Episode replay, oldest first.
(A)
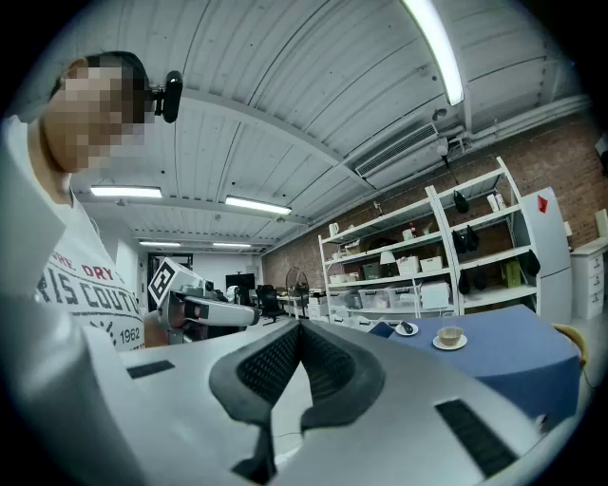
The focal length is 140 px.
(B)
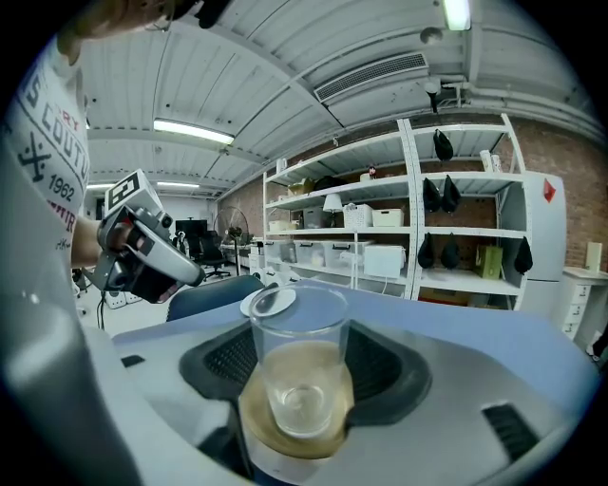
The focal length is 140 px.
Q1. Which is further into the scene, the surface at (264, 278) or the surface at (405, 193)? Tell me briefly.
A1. The more distant is the surface at (264, 278).

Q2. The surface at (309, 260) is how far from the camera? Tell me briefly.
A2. The depth is 1.63 m.

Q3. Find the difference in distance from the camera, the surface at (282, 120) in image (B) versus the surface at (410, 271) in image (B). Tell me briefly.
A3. I'd say 0.85 m.

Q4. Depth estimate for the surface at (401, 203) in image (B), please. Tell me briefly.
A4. 1.46 m or so.

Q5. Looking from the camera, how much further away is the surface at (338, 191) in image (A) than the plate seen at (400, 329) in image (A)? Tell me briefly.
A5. The surface at (338, 191) in image (A) sits 2.13 m further back.

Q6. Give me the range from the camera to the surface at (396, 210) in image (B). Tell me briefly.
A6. I'd say 1.02 m.

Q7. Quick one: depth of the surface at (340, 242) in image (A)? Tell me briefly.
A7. It's roughly 2.74 m from the lens.

